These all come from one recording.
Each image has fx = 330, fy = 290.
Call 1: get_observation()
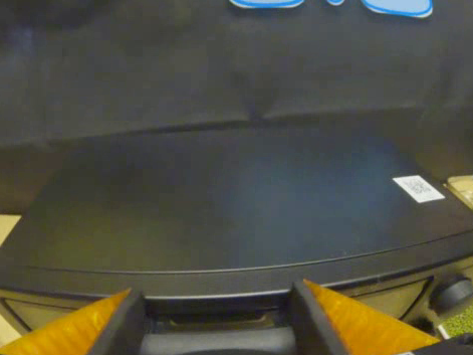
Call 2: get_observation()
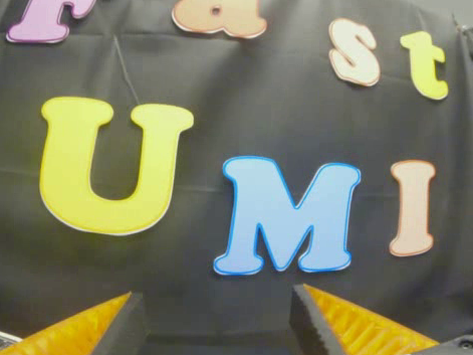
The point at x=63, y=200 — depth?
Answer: roughly 65.1cm
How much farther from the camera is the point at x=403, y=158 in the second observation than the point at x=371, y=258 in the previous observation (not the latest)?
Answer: 73.0cm
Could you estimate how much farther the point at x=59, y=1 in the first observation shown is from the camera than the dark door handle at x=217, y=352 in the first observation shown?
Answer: roughly 21.1cm
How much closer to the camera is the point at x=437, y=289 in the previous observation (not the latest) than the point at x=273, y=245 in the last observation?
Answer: 59.9cm
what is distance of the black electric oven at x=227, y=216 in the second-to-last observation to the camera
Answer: roughly 20.3cm
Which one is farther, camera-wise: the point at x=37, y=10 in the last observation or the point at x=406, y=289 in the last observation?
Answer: the point at x=406, y=289 in the last observation
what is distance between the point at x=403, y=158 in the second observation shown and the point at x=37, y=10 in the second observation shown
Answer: roughly 118.8cm
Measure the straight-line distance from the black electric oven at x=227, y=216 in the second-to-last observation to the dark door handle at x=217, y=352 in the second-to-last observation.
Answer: roughly 10.0cm
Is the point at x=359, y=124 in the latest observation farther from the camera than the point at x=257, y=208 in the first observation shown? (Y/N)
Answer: Y
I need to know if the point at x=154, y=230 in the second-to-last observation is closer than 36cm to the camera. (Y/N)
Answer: Y
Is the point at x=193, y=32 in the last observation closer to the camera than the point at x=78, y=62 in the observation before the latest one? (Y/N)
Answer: N
